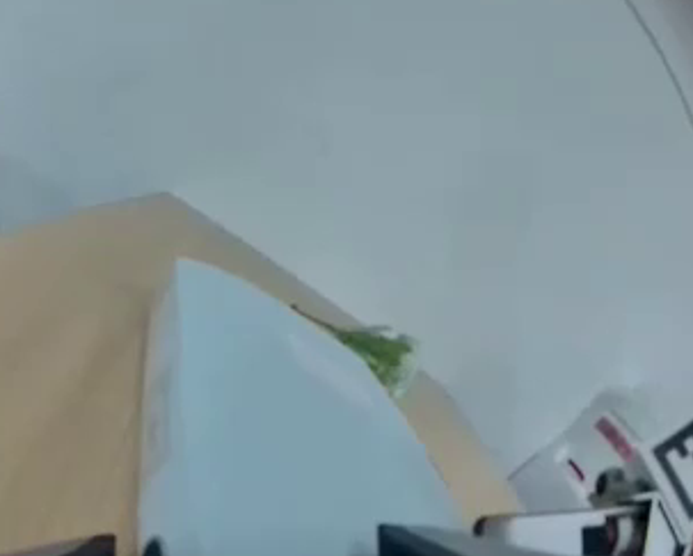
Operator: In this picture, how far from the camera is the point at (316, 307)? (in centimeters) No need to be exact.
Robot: approx. 77 cm
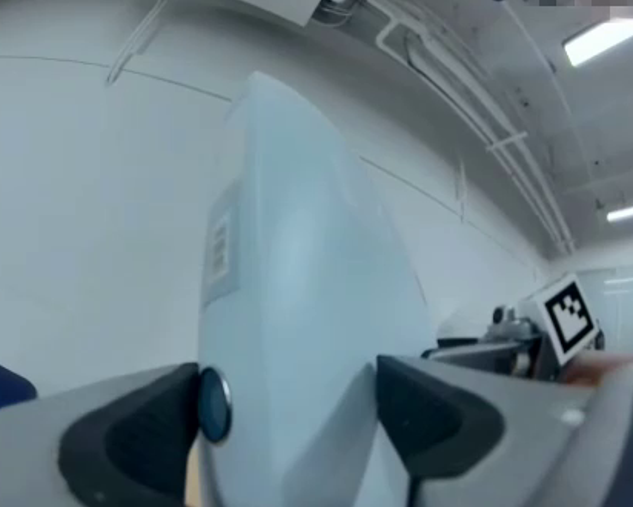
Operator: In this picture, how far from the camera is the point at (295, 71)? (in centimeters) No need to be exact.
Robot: approx. 125 cm
